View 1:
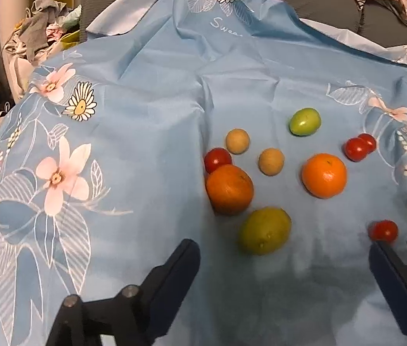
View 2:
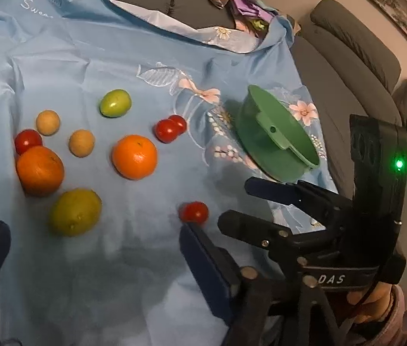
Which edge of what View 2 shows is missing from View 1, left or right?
right

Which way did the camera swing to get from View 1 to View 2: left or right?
right

